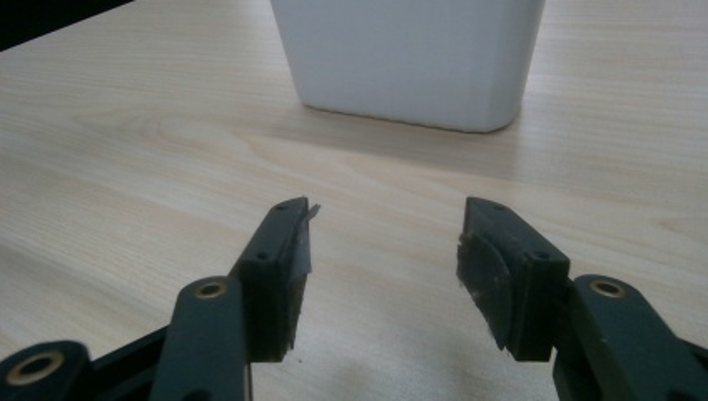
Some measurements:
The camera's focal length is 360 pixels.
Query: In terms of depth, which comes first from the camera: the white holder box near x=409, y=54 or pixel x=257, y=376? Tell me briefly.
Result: That would be pixel x=257, y=376.
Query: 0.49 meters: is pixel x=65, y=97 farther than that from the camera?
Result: No
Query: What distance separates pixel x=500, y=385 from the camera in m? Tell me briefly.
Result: It's about 0.111 meters away.
